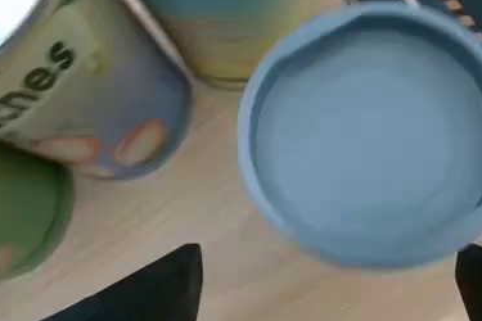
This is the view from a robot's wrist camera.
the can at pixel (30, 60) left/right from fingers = 3.0 inches to the left
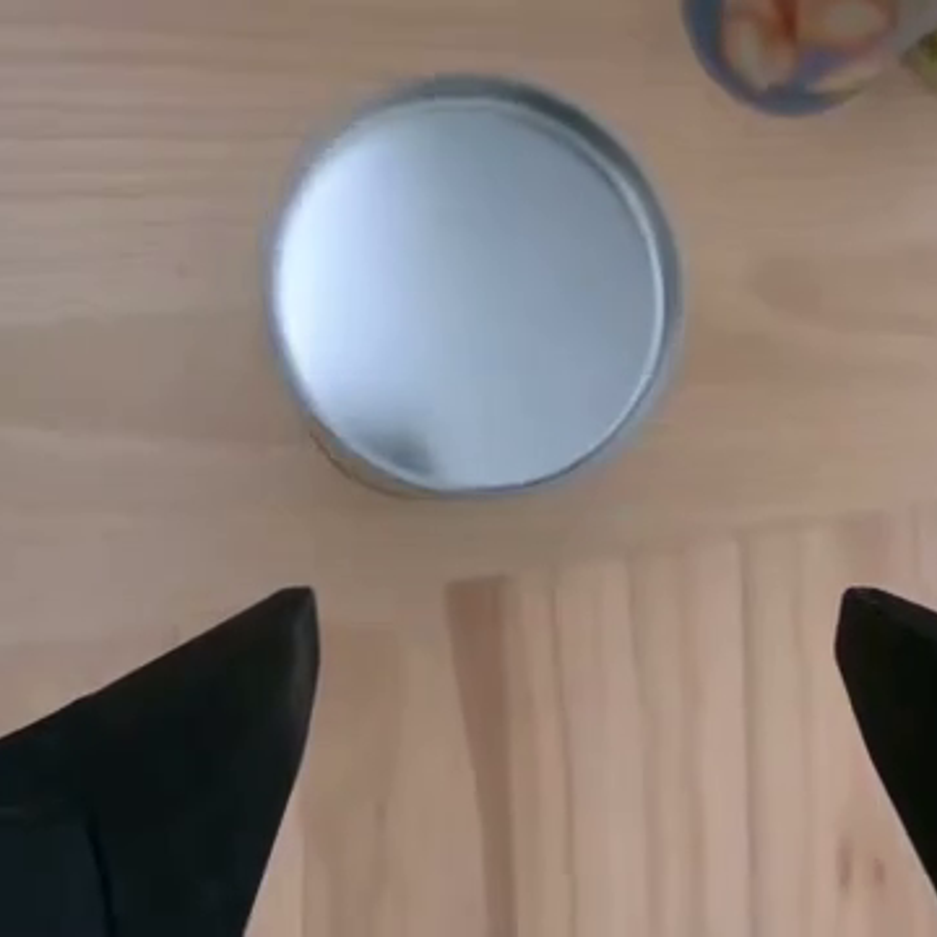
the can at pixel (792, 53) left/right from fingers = 2.5 inches to the right
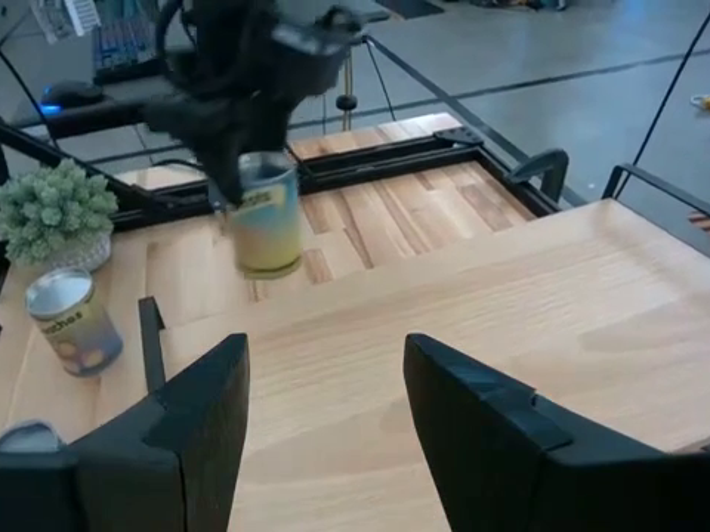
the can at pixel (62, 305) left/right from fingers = 9.0 inches to the left
